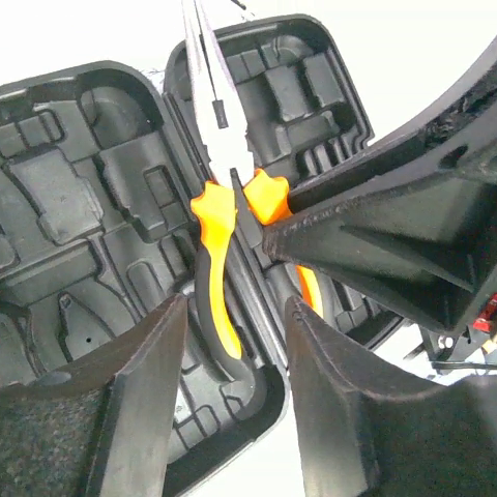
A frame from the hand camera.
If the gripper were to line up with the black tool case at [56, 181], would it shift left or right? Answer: Should be left.
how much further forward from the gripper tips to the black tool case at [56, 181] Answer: About 8.9 centimetres along the axis.
